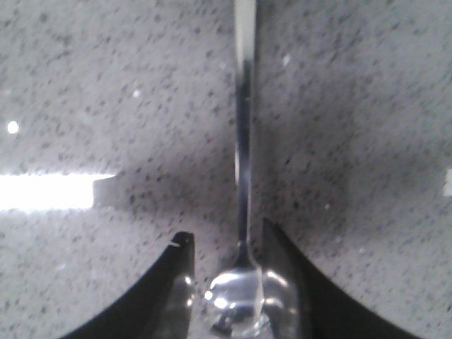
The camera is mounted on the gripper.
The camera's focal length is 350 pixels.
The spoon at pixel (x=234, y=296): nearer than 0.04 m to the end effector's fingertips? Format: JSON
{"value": false}
